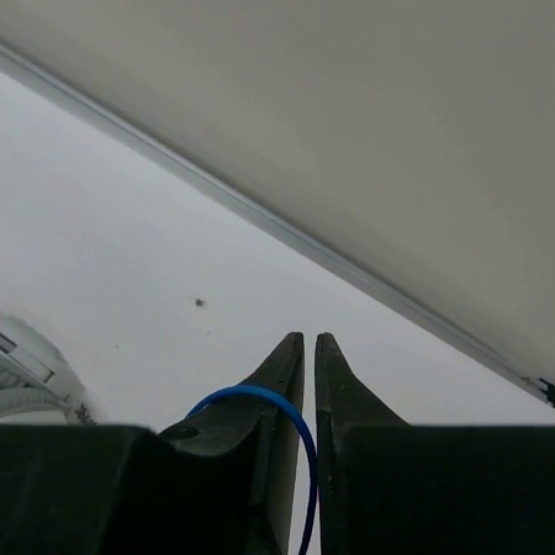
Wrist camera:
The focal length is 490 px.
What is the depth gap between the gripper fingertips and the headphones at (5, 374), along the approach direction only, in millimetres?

Approximately 91 mm.

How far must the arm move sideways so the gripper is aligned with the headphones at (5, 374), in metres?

Left by 0.231 m.

